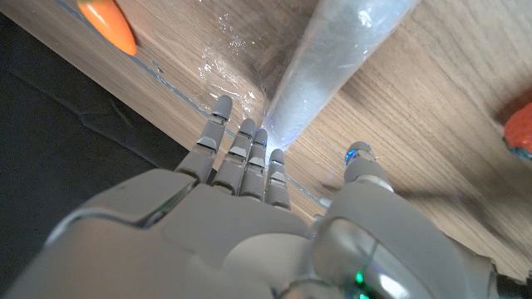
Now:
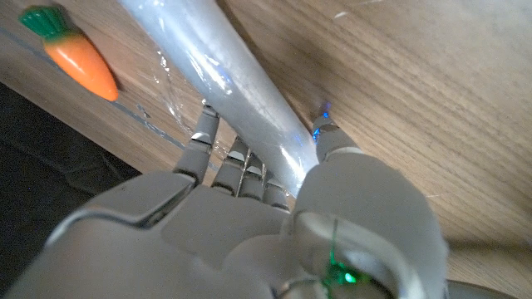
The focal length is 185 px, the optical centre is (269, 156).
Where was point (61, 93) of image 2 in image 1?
[75, 38]
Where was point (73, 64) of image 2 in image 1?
[101, 20]
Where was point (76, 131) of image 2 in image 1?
[86, 75]
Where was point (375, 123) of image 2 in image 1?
[336, 100]
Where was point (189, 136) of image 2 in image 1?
[196, 93]
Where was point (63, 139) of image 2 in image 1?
[74, 82]
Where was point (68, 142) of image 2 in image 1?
[79, 85]
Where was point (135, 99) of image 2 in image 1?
[150, 54]
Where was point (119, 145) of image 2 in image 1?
[129, 94]
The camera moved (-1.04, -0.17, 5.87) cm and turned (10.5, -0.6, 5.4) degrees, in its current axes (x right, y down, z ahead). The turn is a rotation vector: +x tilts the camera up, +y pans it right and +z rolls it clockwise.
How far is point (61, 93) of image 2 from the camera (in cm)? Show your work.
In image 1: (75, 38)
Lens distortion: small, but non-square pixels can throw off triangulation
Depth by eye ≈ 34.9 cm
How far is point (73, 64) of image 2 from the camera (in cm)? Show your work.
In image 1: (101, 20)
Lens distortion: small, but non-square pixels can throw off triangulation
Depth by eye ≈ 19.4 cm
